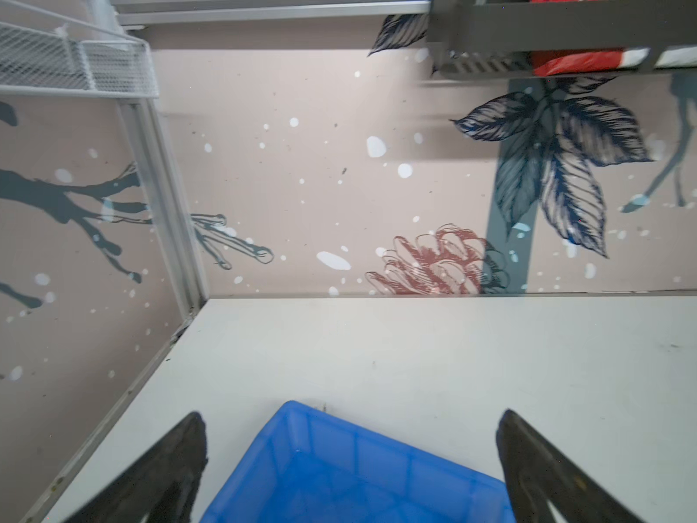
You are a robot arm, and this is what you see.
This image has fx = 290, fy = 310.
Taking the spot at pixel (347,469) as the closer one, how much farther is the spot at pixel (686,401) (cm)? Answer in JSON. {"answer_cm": 6.0}
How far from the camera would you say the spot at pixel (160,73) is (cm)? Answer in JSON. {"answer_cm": 42.9}
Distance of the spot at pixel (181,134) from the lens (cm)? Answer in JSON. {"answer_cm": 46.5}
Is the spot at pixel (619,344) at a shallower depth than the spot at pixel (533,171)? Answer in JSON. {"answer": true}
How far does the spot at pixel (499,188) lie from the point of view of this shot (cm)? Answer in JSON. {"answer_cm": 49.8}
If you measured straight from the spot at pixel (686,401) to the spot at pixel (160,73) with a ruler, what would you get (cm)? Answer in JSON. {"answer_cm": 78.8}
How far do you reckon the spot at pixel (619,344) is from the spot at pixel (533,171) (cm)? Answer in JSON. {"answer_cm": 27.1}
